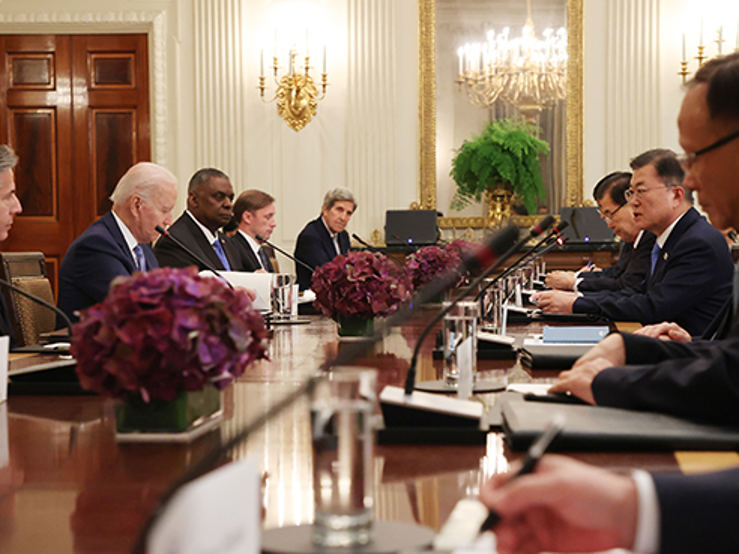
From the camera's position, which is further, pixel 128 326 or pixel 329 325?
pixel 329 325

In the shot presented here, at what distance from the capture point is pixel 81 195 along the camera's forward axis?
23.6 feet

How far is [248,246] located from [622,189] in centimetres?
229

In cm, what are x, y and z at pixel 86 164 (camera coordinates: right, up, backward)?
(-223, 89, -718)

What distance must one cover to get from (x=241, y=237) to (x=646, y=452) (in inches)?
185

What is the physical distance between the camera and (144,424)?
4.31 feet

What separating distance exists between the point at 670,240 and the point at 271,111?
4.14m

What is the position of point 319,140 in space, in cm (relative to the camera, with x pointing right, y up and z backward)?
(-39, 106, -706)

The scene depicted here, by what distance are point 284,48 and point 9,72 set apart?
7.13 feet

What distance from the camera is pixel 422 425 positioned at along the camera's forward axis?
1.28m

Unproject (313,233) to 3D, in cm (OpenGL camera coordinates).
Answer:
(-39, 30, -623)

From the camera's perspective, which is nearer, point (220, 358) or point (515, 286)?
point (220, 358)

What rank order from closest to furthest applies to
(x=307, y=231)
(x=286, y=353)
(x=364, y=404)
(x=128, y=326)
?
1. (x=364, y=404)
2. (x=128, y=326)
3. (x=286, y=353)
4. (x=307, y=231)

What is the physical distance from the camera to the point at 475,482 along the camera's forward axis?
1.06 metres

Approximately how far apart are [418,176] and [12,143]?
319 cm

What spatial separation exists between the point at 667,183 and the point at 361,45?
12.8ft

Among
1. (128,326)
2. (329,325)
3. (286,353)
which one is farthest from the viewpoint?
(329,325)

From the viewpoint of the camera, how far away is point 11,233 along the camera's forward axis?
716cm

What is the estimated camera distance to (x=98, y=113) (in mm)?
7155

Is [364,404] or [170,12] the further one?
[170,12]

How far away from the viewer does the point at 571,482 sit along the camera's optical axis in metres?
0.70

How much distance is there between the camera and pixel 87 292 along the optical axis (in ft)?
10.4

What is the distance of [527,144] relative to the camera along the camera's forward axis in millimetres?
6797
